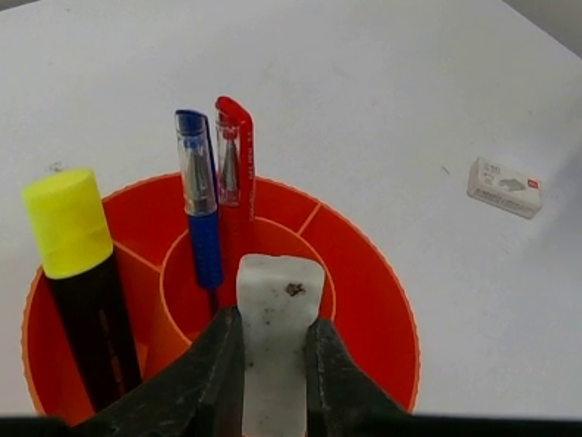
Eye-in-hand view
Estimate depth: the white eraser block at (277, 294). Tell me briefly. -> The camera is separated from the white eraser block at (277, 294) by 13.6 cm.
Estimate depth: point (368, 402). Tell me briefly. -> The camera is separated from point (368, 402) by 8.7 cm.
Estimate depth: point (125, 164). Tell me briefly. -> The camera is separated from point (125, 164) by 36.9 cm.
Estimate depth: point (310, 282). Tell me briefly. -> The camera is separated from point (310, 282) by 13.6 cm.
Estimate depth: point (276, 204). Tell me briefly. -> The camera is separated from point (276, 204) by 26.2 cm.
Estimate depth: point (559, 260). Tell me briefly. -> The camera is separated from point (559, 260) by 42.2 cm.
what is distance of point (557, 135) to the camera
Tell me briefly. -> In this image, the depth of point (557, 135) is roughly 52.1 cm.
